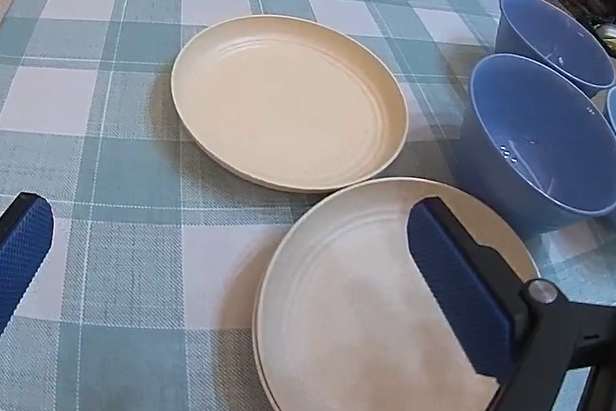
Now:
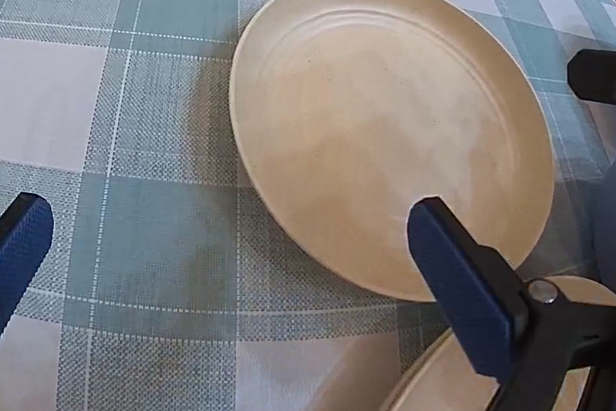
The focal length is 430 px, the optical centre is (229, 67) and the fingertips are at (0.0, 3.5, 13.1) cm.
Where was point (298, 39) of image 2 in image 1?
[217, 59]
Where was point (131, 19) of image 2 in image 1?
[112, 53]
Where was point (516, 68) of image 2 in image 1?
[384, 68]
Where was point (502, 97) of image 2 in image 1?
[375, 88]
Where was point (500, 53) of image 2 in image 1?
[371, 59]
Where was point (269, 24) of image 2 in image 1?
[196, 50]
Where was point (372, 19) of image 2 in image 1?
[271, 43]
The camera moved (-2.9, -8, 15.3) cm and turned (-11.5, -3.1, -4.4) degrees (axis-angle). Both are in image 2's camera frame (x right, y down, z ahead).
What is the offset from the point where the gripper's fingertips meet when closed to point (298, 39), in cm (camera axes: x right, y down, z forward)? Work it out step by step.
Match in image 1: (217, 59)
Lens distortion: small
Corrected for the turn = (217, 59) rotated by (11.5, 3.1, 4.4) degrees = (244, -29)
Shift in y = -29 - 39 = -68 px
Pixels from centre = -29 - 67 = -96 px
Depth = (focal length * move down - pixels from centre * move ahead) / shift = (430 * (-8) - (-96) * 15.3) / (-68) = (-3440 - (-1468.8)) / (-68) = -1971.2 / (-68) = 29.0 cm
Right of the camera = (x - centre x) * depth / focal length = (298 - 229) * 29.0 / 430 = 4.7 cm
Down from the camera = (y - centre y) * depth / focal length = (39 - 67) * 29.0 / 430 = -1.9 cm
From the fingertips = (right, down, depth) - fingertips = (4.7, -1.9, 29.0) - (0.0, 3.5, 13.1) = (4.7, -5.4, 15.9) cm
Would closing now pinch that exact spot? no
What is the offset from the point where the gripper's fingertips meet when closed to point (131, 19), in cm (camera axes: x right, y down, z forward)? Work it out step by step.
Match in image 1: (112, 53)
Lens distortion: small
Corrected for the turn = (112, 53) rotated by (11.5, 3.1, 4.4) degrees = (138, -43)
Shift in y = -43 - 19 = -62 px
Pixels from centre = -43 - 67 = -110 px
Depth = (focal length * move down - pixels from centre * move ahead) / shift = (430 * (-8) - (-110) * 15.3) / (-62) = (-3440 - (-1683)) / (-62) = -1757 / (-62) = 28.3 cm
Right of the camera = (x - centre x) * depth / focal length = (131 - 229) * 28.3 / 430 = -6.4 cm
Down from the camera = (y - centre y) * depth / focal length = (19 - 67) * 28.3 / 430 = -3.2 cm
From the fingertips = (right, down, depth) - fingertips = (-6.4, -3.2, 28.3) - (0.0, 3.5, 13.1) = (-6.4, -6.7, 15.2) cm
Would closing now pinch that exact spot? no
